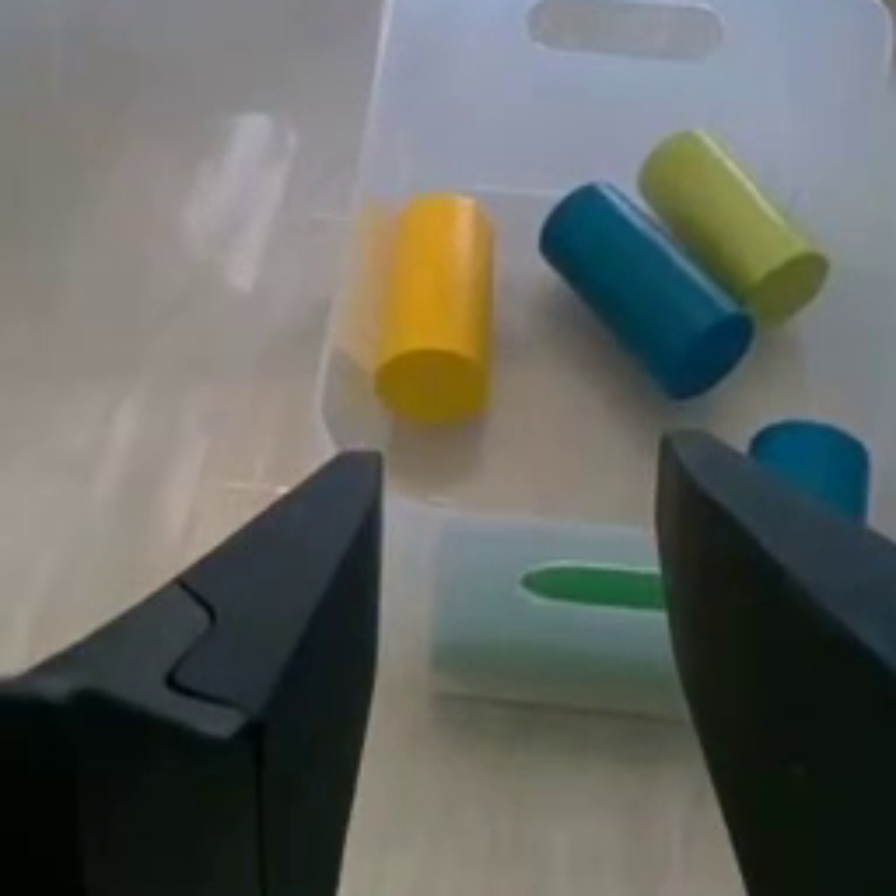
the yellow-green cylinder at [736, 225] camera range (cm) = 32
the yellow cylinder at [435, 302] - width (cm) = 3
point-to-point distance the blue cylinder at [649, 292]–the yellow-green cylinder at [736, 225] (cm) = 4
